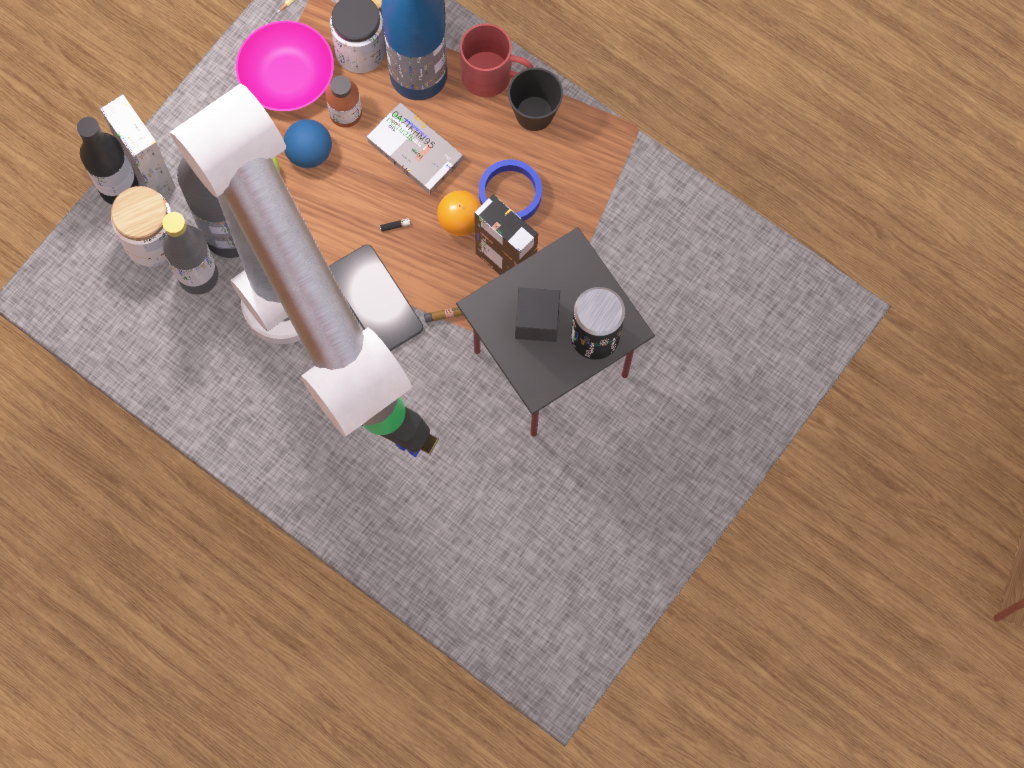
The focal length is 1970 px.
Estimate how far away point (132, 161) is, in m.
2.836
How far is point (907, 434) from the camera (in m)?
3.490
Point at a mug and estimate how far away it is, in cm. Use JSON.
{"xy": [487, 60], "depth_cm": 299.2}
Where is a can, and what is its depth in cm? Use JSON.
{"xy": [597, 323], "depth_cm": 253.2}
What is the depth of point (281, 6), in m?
3.012
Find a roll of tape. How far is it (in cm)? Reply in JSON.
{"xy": [516, 168], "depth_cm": 293.7}
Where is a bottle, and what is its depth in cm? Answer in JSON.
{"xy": [343, 102], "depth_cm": 288.9}
